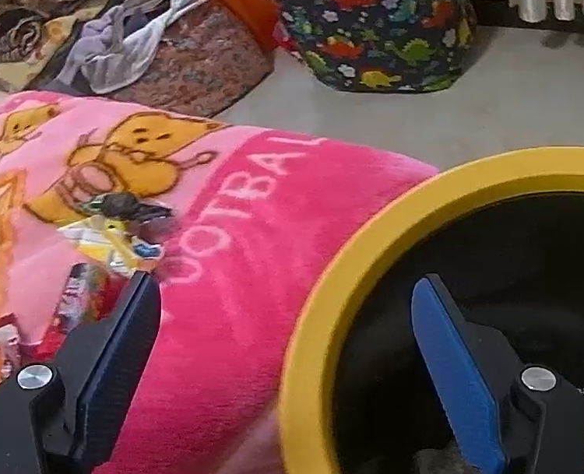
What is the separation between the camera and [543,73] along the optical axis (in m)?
1.111

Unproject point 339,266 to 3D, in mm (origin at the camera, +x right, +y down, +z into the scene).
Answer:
(26, 16, 258)

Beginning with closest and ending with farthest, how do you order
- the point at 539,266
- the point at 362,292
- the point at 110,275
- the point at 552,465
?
the point at 552,465 → the point at 362,292 → the point at 539,266 → the point at 110,275

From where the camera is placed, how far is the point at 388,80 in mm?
1212

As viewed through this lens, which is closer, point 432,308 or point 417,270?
point 432,308

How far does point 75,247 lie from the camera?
0.407m

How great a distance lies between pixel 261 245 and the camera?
335 mm

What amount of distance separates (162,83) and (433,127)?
80.2cm

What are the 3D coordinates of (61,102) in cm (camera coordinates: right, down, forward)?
(-37.9, -20.9, 69.4)

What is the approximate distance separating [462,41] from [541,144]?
39.5 centimetres

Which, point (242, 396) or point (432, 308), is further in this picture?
point (242, 396)

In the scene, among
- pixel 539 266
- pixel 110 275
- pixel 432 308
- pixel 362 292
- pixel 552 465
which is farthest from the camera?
pixel 110 275

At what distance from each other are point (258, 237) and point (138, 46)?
116.6 centimetres

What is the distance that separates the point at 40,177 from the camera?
51.5cm

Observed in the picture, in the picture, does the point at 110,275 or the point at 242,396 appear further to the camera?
the point at 110,275

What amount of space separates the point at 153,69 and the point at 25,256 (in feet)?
3.463

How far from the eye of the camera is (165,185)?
0.421 meters

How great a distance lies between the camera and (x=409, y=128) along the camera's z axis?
116.3cm

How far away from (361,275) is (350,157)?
149mm

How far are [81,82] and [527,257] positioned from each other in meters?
1.515

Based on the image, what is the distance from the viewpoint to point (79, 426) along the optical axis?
7.3 cm

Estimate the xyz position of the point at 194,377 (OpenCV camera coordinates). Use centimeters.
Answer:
(-5.9, 8.7, 28.0)

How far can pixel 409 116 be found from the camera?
119.2cm
